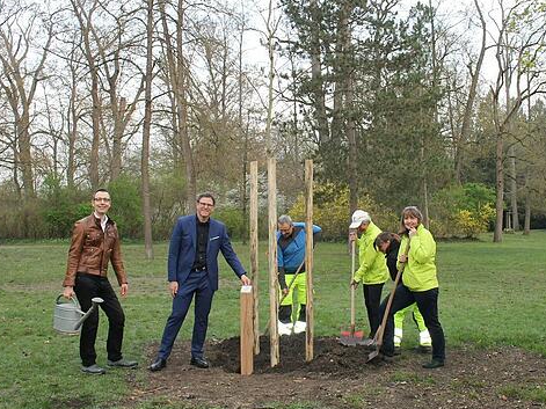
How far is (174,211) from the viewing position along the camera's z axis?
39287mm

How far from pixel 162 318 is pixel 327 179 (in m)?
14.0

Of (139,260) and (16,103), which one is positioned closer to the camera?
(139,260)

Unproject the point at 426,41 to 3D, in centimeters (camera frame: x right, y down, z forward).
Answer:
(596, -638, 2592)

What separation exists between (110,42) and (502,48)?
871 inches

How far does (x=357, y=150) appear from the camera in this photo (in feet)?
77.8

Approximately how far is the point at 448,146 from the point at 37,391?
2569 centimetres

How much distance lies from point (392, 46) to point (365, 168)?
4281 millimetres

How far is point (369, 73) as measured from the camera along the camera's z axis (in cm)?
2284

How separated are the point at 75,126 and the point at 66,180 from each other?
4113 mm

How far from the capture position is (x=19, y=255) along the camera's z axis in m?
26.1

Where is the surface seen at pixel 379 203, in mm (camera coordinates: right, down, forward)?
(4031, -42, 25421)

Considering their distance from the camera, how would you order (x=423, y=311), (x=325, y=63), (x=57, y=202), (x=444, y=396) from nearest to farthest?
(x=444, y=396)
(x=423, y=311)
(x=325, y=63)
(x=57, y=202)

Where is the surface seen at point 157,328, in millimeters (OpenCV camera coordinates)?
(-1635, 1763, 9927)

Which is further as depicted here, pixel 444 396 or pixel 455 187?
pixel 455 187

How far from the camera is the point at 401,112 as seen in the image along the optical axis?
23.1m

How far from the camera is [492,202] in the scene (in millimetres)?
42461

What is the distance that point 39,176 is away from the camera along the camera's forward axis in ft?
125

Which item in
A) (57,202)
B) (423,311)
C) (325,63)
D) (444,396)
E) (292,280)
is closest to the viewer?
(444,396)

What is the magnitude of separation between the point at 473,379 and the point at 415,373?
58 centimetres

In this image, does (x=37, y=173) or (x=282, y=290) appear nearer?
(x=282, y=290)

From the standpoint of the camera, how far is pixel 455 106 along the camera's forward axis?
41.6 meters

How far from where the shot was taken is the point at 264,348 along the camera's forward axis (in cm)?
831
